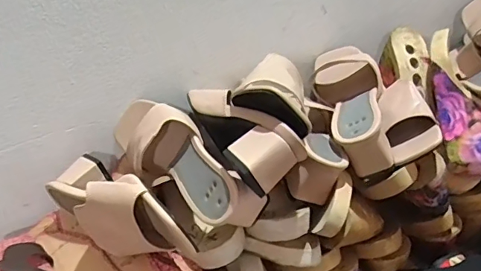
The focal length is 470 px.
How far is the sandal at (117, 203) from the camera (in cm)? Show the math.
Edge pixels: (83, 154), (175, 249)
Actual span ≈ 14.2 cm
Span in pixels = √((175 − 83)² + (249 − 154)²) = 132 px
Distance from the camera = focal length × actual span ÷ span in pixels = 470 × 14.2 ÷ 132 = 50.6 cm
